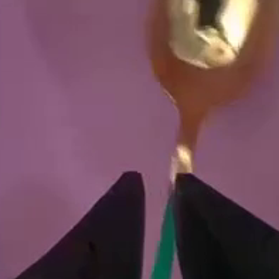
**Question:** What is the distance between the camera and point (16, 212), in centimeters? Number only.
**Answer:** 12.9

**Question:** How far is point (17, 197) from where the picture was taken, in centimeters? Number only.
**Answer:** 12.9

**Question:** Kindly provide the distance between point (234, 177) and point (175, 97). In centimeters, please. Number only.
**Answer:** 4.5

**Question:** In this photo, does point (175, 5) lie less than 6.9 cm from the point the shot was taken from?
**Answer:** no

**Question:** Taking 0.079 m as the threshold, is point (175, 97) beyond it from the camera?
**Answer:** yes

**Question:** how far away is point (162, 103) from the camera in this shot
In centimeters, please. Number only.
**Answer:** 15.2

